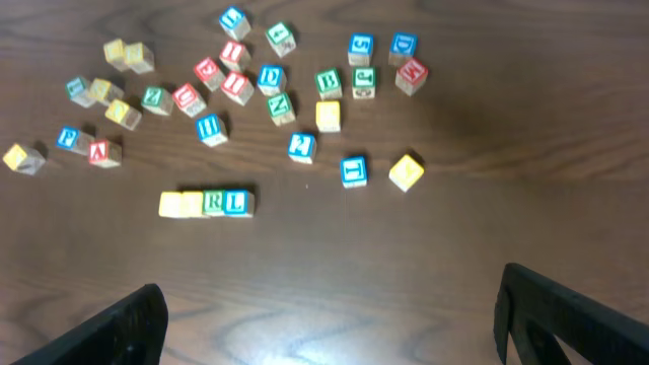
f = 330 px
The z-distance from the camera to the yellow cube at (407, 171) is 39.9cm.
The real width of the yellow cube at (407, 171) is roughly 3.2cm.
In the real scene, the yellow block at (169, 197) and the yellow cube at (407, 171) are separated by 30.8cm, point to point.
